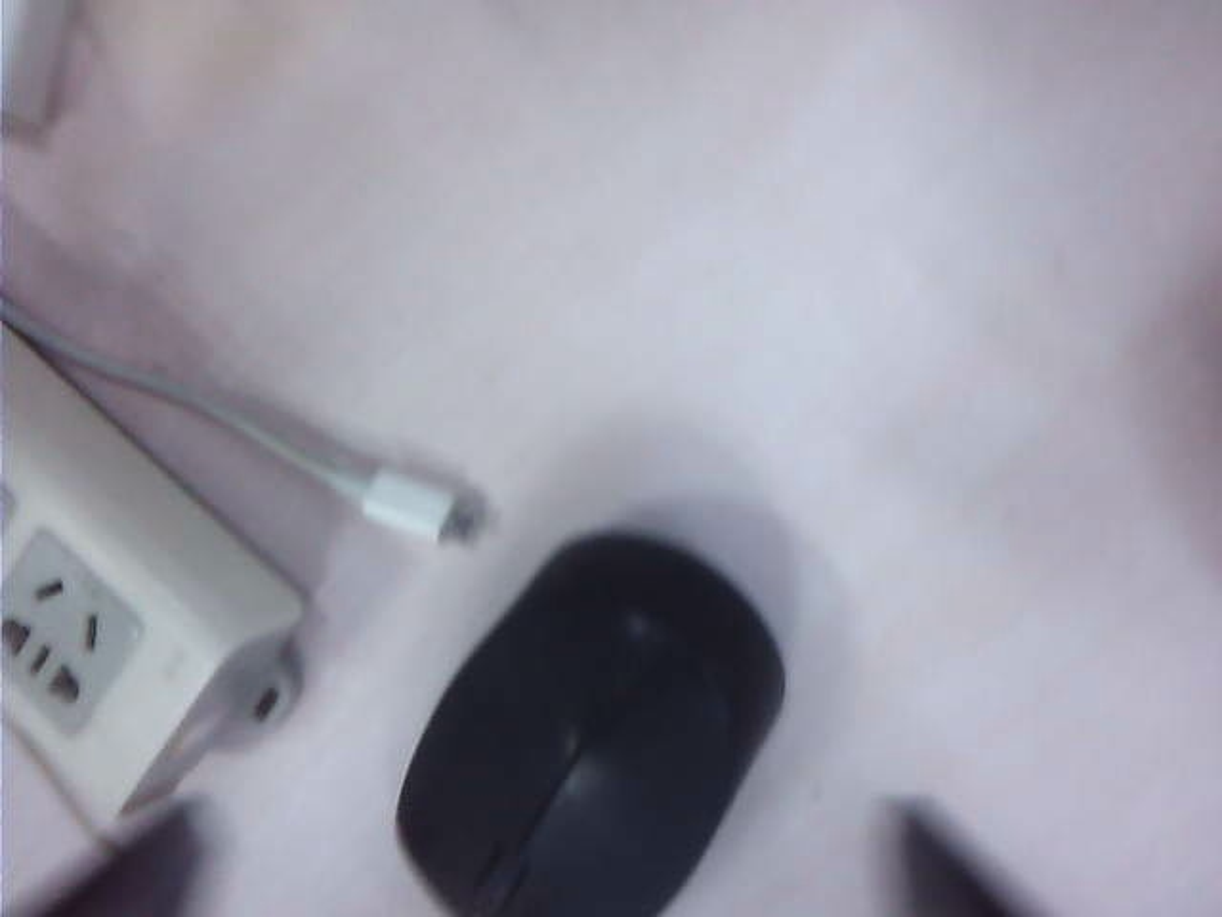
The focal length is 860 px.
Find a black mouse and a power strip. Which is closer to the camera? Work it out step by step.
Black mouse: at (594, 736), depth ≈ 16.3 cm
Power strip: at (94, 652), depth ≈ 19.1 cm
Compare the depths: 16.3 < 19.1
Closer to the camera: black mouse
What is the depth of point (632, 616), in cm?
16.6
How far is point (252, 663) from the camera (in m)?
0.199
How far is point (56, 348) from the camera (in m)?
0.228
